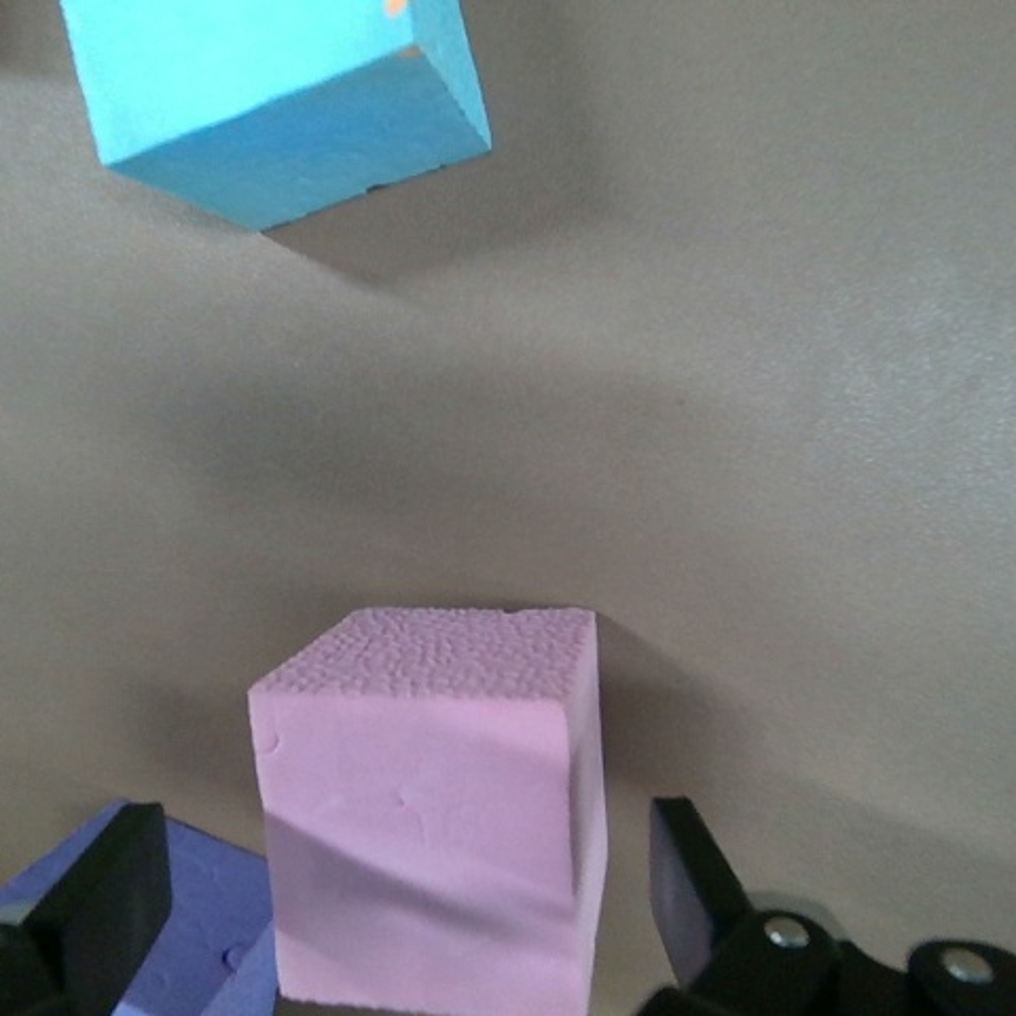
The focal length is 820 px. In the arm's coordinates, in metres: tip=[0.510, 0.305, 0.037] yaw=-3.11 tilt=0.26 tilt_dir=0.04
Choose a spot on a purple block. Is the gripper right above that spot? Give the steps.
Purple block: pixel (185, 934)
Going straight down, the gripper lands at: (409, 809)
Error right in the picture ≈ -0.060 m
Error up in the picture ≈ -0.042 m
Picture right, in the arm's axes = (cos(yaw), sin(yaw)) = (cos(-3.11), sin(-3.11)) = (-1.000, -0.032)
Picture up, in the arm's axes = (-sin(yaw), cos(yaw)) = (0.032, -1.000)
Move = error right * picture right + error up * picture up = -0.060 * (-1.000, -0.032) + (-0.042) * (0.032, -1.000) = (0.059, 0.044) m
New position = tip + move = (0.510, 0.305) + (0.059, 0.044) = (0.569, 0.349) m
Length of the move = sqrt(0.059^2 + 0.044^2) = 0.074 m
Lined up (within 0.02 m)? 0.074 >= 0.02, so no
